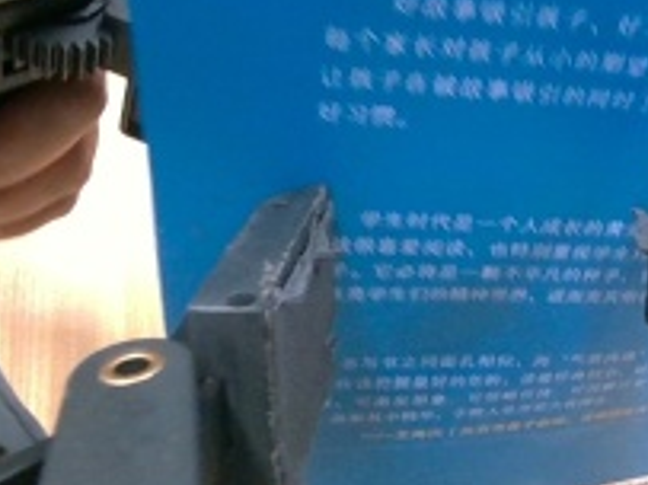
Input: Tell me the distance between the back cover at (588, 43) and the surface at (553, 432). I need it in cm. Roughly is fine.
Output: The direct distance between the back cover at (588, 43) and the surface at (553, 432) works out to 11 centimeters.
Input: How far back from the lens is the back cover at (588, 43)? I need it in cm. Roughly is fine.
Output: The back cover at (588, 43) has a depth from the camera of 9 centimeters.
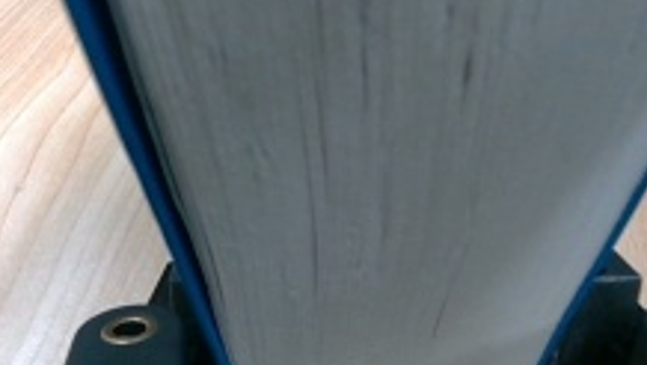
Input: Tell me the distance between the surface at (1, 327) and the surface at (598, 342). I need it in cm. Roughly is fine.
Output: The direct distance between the surface at (1, 327) and the surface at (598, 342) works out to 17 centimeters.
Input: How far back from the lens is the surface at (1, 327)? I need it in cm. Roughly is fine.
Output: The surface at (1, 327) has a depth from the camera of 19 centimeters.
